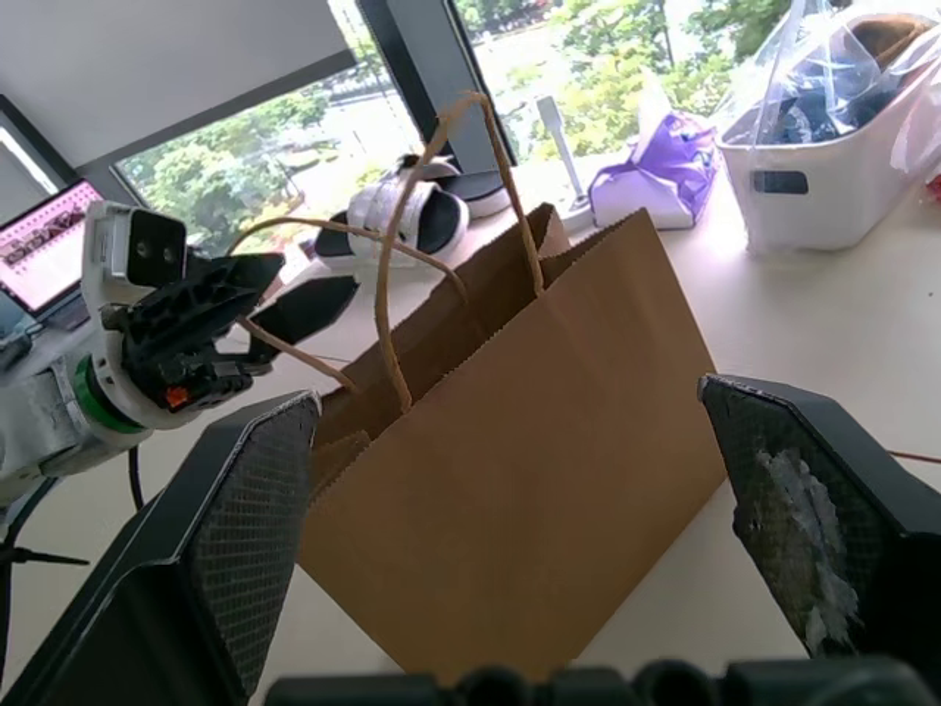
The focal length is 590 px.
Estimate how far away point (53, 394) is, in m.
0.293
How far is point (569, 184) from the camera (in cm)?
66.1
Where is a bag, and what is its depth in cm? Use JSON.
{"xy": [488, 515], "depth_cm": 24.1}
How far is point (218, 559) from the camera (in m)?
0.066
